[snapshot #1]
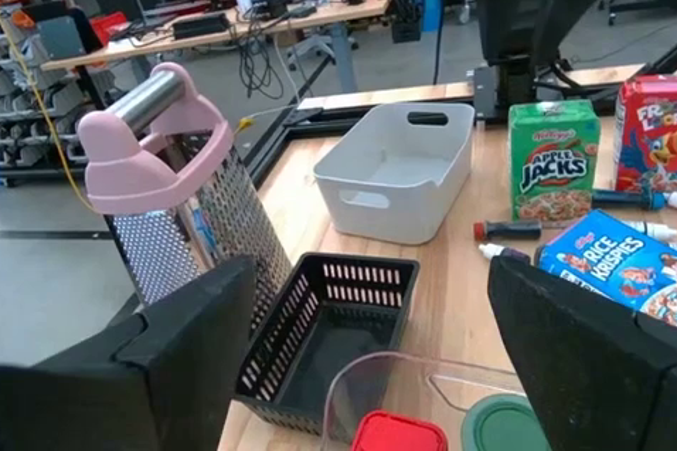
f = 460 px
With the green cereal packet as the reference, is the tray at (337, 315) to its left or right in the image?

left

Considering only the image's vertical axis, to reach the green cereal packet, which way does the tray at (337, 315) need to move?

up

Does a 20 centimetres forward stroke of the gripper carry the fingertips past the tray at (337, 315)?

no

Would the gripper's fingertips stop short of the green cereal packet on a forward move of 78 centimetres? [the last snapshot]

no

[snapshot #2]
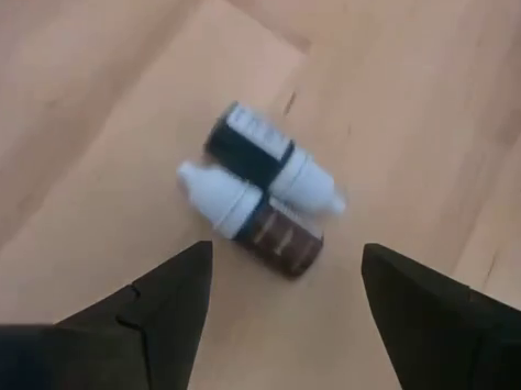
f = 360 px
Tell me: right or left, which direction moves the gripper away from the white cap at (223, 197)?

right

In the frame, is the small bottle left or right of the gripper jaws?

left

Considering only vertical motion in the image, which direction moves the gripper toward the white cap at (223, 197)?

up

